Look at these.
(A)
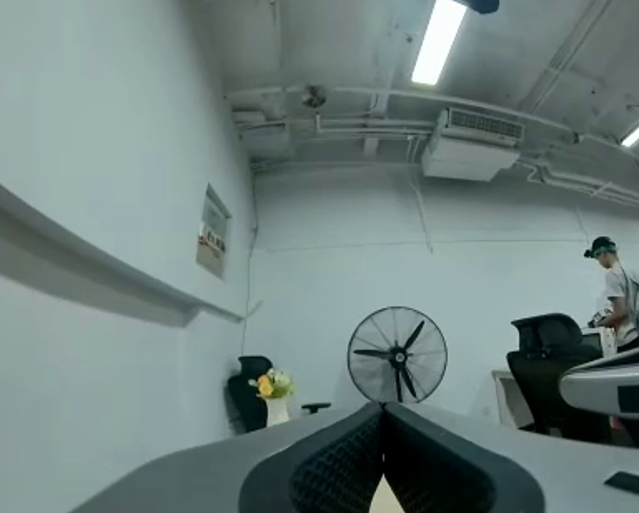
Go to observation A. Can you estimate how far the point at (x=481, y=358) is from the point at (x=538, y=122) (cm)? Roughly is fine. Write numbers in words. three hundred one centimetres
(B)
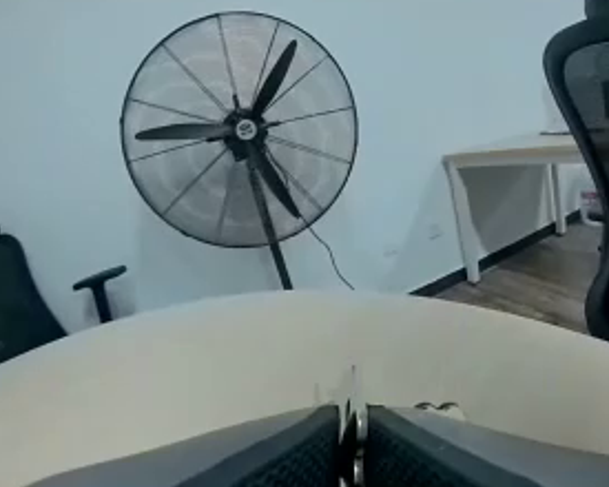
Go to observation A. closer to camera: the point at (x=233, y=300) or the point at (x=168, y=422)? the point at (x=168, y=422)
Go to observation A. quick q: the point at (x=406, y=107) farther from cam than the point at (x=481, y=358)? yep
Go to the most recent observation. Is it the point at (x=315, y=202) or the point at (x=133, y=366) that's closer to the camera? the point at (x=133, y=366)
